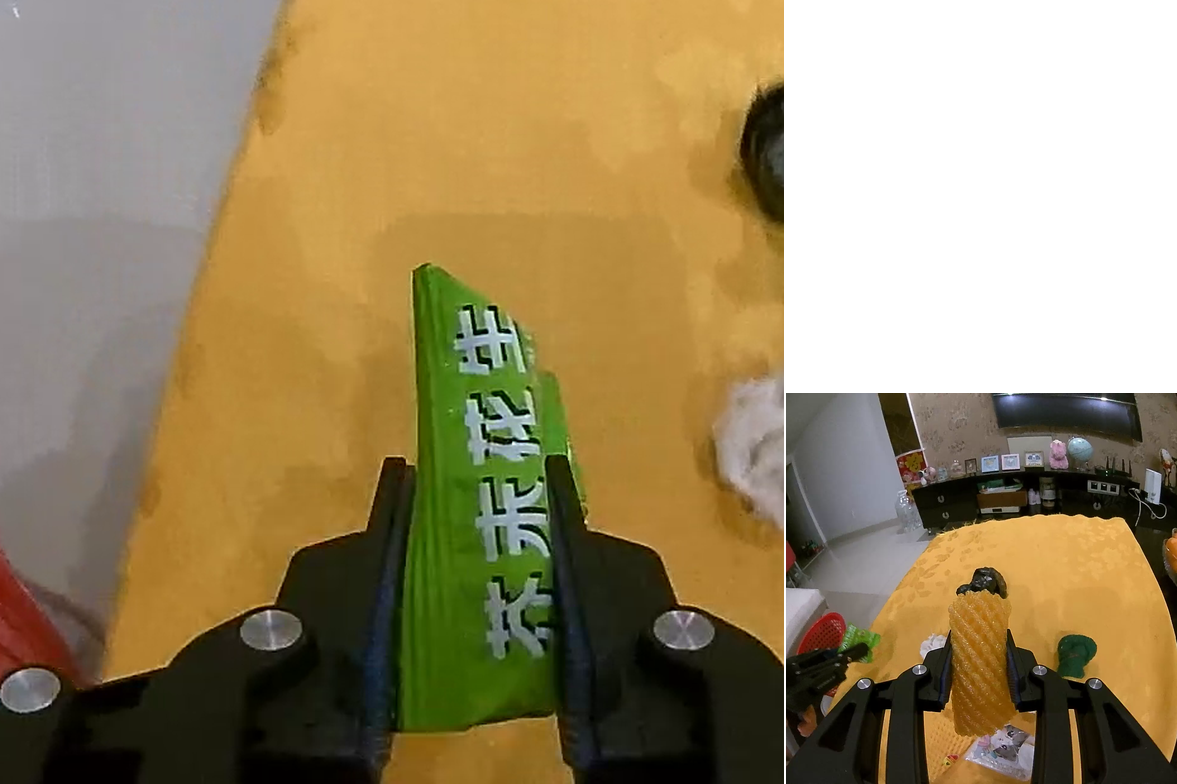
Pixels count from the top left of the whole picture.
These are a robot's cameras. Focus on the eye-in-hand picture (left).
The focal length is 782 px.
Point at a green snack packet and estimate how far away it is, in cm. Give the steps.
Pixel: (487, 467)
Endpoints: (413, 498), (551, 503)
Size in the image = √((551 − 413)² + (503 − 498)²) = 138 px
Real size ≈ 1.7 cm
Depth = focal length × real size ÷ size in the image = 782 × 1.7 ÷ 138 = 9.6 cm
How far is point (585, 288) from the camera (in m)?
0.236
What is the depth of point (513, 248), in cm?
24.3
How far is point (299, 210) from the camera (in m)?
0.241
